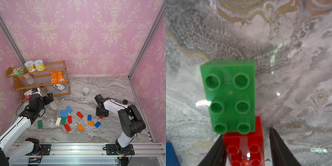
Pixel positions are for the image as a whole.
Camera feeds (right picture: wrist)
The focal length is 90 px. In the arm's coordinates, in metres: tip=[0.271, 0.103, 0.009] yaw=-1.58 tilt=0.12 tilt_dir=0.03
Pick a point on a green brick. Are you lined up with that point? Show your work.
Green brick: pixel (228, 93)
Where the gripper would land: (248, 134)
Offset right in the picture ~ -0.012 m
Offset up in the picture ~ 0.054 m
Picture right, in the arm's axes = (cos(yaw), sin(yaw)) = (cos(-1.58), sin(-1.58)) = (-0.009, -1.000)
Picture up, in the arm's axes = (-sin(yaw), cos(yaw)) = (1.000, -0.009)
Move = offset right * picture right + offset up * picture up = -0.012 * (-0.009, -1.000) + 0.054 * (1.000, -0.009) = (0.054, 0.012) m
New position = tip + move = (0.271, 0.103) + (0.054, 0.012) = (0.325, 0.115) m
Distance to move = sqrt(0.054**2 + 0.012**2) = 0.055 m
Lined up (within 0.02 m)? 0.055 >= 0.02, so no
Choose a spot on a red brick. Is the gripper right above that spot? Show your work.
Red brick: pixel (244, 149)
Where the gripper would land: (248, 134)
Offset right in the picture ~ -0.004 m
Offset up in the picture ~ 0.006 m, after correcting for the viewing angle (in raw pixels, the point is below the landing spot)
Picture right, in the arm's axes = (cos(yaw), sin(yaw)) = (cos(-1.58), sin(-1.58)) = (-0.009, -1.000)
Picture up, in the arm's axes = (-sin(yaw), cos(yaw)) = (1.000, -0.009)
Move = offset right * picture right + offset up * picture up = -0.004 * (-0.009, -1.000) + 0.006 * (1.000, -0.009) = (0.006, 0.004) m
New position = tip + move = (0.271, 0.103) + (0.006, 0.004) = (0.277, 0.107) m
Distance to move = sqrt(0.006**2 + 0.004**2) = 0.007 m
Lined up (within 0.02 m)? 0.007 < 0.02, so yes
